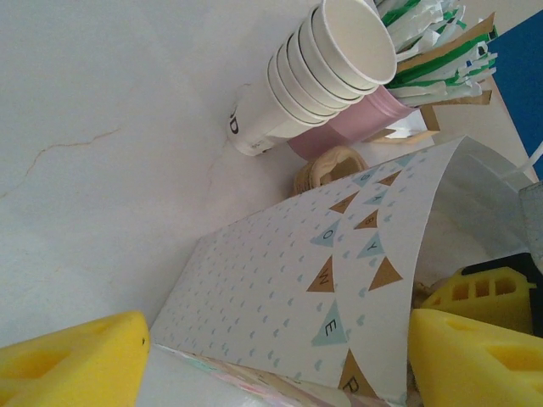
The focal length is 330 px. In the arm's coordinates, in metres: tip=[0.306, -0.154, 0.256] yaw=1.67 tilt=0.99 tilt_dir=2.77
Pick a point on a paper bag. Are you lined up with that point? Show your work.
Paper bag: at (294, 292)
Where the gripper would land if lowered vertically: (114, 337)
Offset right in the picture ≈ 0.034 m
Offset up in the picture ≈ 0.017 m
Picture right, in the arm's axes = (cos(yaw), sin(yaw)) = (cos(1.67), sin(1.67)) = (-0.099, 0.995)
Picture up, in the arm's axes = (-sin(yaw), cos(yaw)) = (-0.995, -0.099)
Move = offset right × picture right + offset up × picture up = 0.034 × (-0.099, 0.995) + 0.017 × (-0.995, -0.099) = (-0.020, 0.032) m
New position = tip + move = (0.306, -0.154) + (-0.020, 0.032) = (0.286, -0.122) m
Length of the move = √((-0.020)² + 0.032²) = 0.038 m
Lined up (within 0.02 m)? 0.038 ≥ 0.02, so no
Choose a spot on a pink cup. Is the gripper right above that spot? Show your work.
Pink cup: at (377, 110)
Where the gripper would land if lowered vertically: (114, 337)
Offset right in the picture ≈ 0.208 m
Offset up in the picture ≈ 0.233 m
Picture right, in the arm's axes = (cos(yaw), sin(yaw)) = (cos(1.67), sin(1.67)) = (-0.099, 0.995)
Picture up, in the arm's axes = (-sin(yaw), cos(yaw)) = (-0.995, -0.099)
Move = offset right × picture right + offset up × picture up = 0.208 × (-0.099, 0.995) + 0.233 × (-0.995, -0.099) = (-0.252, 0.184) m
New position = tip + move = (0.306, -0.154) + (-0.252, 0.184) = (0.054, 0.030) m
Length of the move = √((-0.252)² + 0.184²) = 0.312 m
Lined up (within 0.02 m)? 0.312 ≥ 0.02, so no
